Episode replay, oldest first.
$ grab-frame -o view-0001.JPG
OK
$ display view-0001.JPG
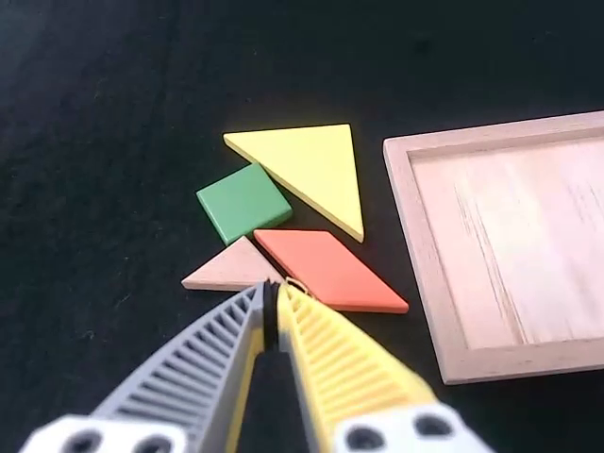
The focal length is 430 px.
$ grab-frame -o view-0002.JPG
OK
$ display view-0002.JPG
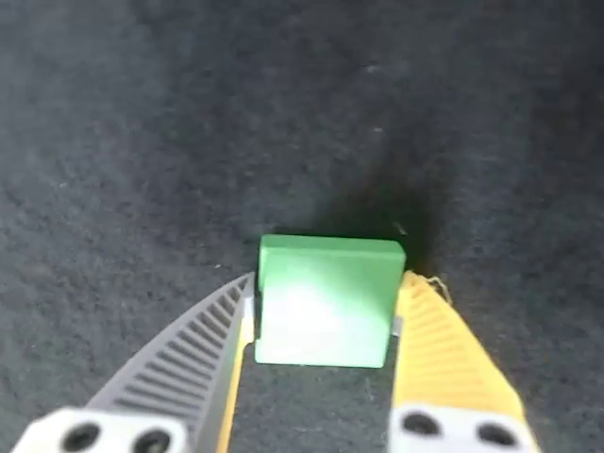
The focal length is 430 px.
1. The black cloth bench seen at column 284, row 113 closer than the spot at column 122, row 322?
yep
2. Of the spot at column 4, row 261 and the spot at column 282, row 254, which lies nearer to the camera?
the spot at column 282, row 254
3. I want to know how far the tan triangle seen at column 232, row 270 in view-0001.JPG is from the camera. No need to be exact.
approximately 18 centimeters
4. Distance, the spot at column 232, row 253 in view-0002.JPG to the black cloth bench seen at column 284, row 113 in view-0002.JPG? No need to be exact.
approximately 5 centimeters
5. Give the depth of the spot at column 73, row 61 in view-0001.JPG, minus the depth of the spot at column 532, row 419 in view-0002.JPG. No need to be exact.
13 centimeters
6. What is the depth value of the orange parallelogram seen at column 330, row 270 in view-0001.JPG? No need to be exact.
approximately 18 centimeters
